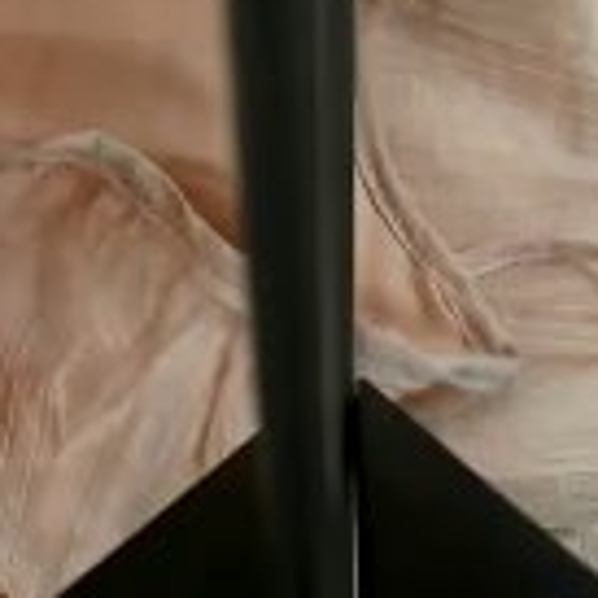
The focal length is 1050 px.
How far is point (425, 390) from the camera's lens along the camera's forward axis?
253 mm

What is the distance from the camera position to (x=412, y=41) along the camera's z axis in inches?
11.32

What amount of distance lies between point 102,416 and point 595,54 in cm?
17.7

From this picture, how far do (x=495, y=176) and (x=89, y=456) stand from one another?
0.131m

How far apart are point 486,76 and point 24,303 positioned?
0.142 metres

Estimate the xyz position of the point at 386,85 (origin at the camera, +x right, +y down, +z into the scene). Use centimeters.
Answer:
(2.4, -5.8, 28.1)

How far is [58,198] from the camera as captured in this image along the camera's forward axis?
24.8cm

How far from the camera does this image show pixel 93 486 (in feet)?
0.768

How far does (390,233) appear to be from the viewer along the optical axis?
10.55 inches

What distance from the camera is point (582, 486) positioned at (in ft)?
0.864

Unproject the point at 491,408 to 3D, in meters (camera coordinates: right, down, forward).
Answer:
(0.047, 0.026, 0.255)

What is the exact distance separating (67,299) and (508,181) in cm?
12.2

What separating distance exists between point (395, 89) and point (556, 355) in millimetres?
83

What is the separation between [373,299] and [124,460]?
0.237ft

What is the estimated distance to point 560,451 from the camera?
0.259 meters

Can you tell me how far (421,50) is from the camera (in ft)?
0.945

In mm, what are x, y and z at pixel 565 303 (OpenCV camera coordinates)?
(69, 1, 270)

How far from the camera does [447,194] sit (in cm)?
27.7
